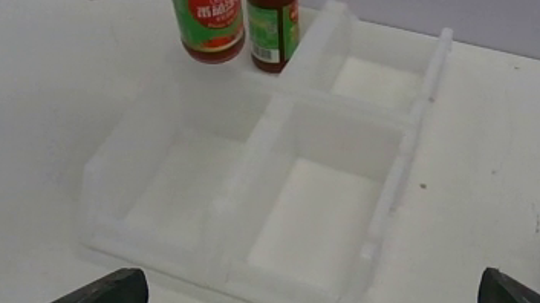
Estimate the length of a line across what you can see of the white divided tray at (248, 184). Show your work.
Real size ≈ 24.3 cm
Edge pixels: (137, 98), (401, 188)
Size in the image = √((401 - 137)² + (188 - 98)²) = 279 px
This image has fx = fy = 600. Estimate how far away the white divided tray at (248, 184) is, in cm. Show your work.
Distance = focal length · real size / size in the image = 600 · 24.3 / 279 = 52.3 cm
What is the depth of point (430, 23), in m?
0.687
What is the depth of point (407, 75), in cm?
65.8
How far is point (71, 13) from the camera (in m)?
0.706
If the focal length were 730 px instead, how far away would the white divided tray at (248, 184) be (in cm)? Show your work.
Distance = focal length · real size / size in the image = 730 · 24.3 / 279 = 63.6 cm
